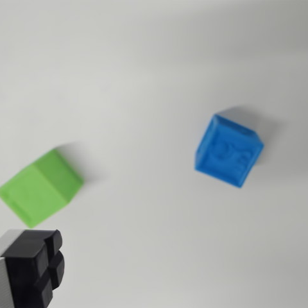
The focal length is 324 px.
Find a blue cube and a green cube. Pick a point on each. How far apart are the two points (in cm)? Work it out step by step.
Blue cube: pixel (228, 151), depth ≈ 32.9 cm
Green cube: pixel (40, 187), depth ≈ 33.9 cm
Difference across the image ≈ 19.8 cm
Depth difference = 33.9 - 32.9 = 1.0 cm
Straight-line distance = √(difference across the image² + depth difference²) = √(19.8² + 1.0²) = 19.8 cm
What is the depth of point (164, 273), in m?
0.43
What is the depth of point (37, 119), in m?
0.37
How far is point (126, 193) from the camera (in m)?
0.40
